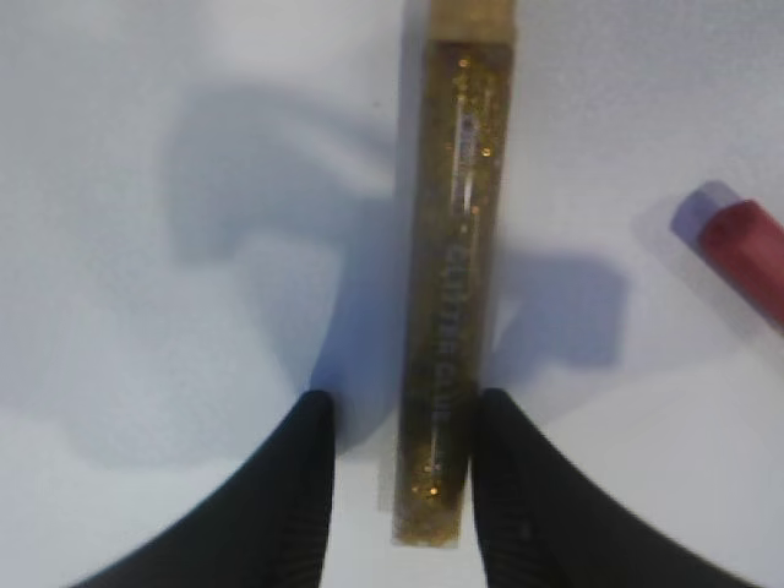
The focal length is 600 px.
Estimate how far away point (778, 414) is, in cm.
12.2
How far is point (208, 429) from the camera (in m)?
0.122
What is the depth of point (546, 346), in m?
0.116
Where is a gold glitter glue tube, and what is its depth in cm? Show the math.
Location: (453, 245)
Edges: (411, 269), (489, 275)
Apparent size = √((489 - 411)² + (275 - 269)²) = 78 px
Real size ≈ 1.3 cm
Distance from the camera = focal length × real size / apparent size = 600 × 1.3 / 78 = 10.0 cm
